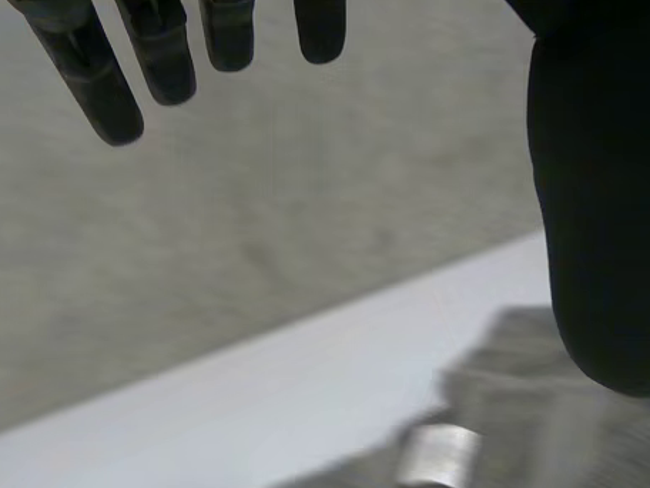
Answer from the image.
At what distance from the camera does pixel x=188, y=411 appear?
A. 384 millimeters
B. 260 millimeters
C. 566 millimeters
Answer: C
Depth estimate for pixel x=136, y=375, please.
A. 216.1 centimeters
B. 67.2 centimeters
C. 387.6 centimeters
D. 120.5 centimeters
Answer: B
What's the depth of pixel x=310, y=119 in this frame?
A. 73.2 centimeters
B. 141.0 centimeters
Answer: A
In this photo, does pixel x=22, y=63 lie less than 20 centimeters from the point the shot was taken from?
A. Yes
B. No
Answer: B
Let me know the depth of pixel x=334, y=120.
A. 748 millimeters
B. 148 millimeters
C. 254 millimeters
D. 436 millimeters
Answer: A
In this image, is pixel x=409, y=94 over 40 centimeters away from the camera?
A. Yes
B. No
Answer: A
